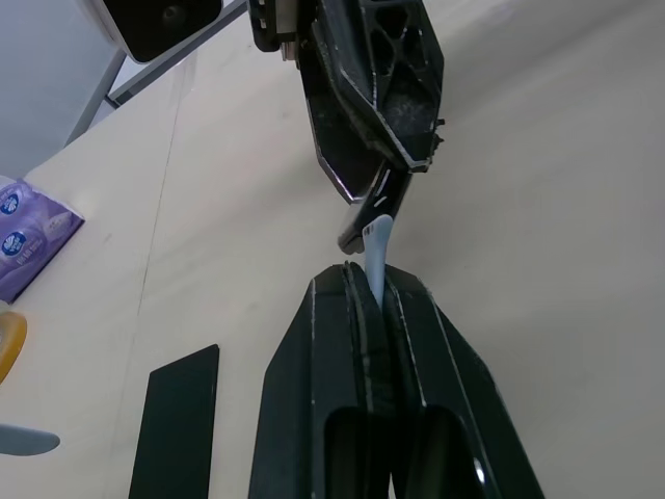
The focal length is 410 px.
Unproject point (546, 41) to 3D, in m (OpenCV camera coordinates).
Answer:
(0.126, -0.119, 0.233)

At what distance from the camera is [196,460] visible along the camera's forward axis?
7.79 inches

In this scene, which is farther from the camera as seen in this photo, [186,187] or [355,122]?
[186,187]

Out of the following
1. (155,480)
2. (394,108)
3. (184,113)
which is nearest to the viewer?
(394,108)

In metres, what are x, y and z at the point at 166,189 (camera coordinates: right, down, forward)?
(-0.158, -0.055, 0.395)

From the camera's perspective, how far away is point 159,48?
13.9cm

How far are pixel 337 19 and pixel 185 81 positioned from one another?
54.2 cm

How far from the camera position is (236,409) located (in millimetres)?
204

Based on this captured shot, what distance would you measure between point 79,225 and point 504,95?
1.480 ft

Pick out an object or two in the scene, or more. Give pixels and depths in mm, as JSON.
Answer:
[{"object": "pale strap", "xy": [374, 250], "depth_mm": 82}]

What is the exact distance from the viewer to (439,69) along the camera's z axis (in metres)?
0.092

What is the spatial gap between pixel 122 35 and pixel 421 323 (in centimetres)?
12.9

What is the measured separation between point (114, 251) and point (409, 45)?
1.192 ft

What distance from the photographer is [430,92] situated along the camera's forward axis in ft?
0.297

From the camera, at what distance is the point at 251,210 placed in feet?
0.971

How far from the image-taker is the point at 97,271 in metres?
0.375

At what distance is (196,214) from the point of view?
33.6cm

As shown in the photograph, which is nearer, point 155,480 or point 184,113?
point 155,480
